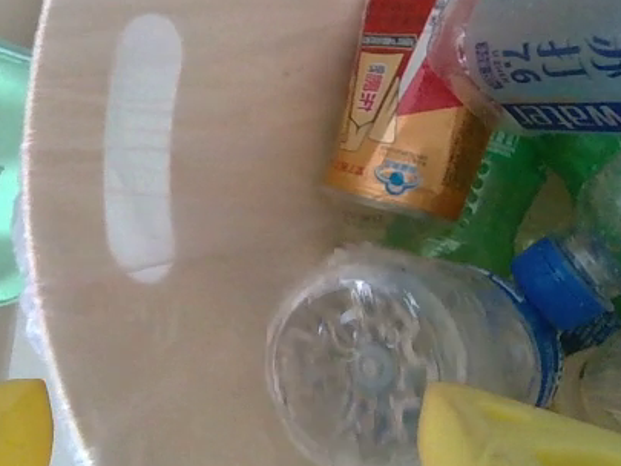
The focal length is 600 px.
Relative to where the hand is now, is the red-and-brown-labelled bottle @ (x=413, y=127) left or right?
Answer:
right
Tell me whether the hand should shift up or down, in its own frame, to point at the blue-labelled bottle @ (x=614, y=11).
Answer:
up
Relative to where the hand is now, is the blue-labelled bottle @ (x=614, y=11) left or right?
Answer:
right
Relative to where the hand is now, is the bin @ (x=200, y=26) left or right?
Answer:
left
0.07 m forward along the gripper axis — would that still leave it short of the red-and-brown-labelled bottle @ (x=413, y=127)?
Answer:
Yes.
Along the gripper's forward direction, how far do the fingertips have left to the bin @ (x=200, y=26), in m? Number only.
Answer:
0.142
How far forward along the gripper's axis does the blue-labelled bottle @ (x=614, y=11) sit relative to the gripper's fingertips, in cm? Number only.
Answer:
8.4
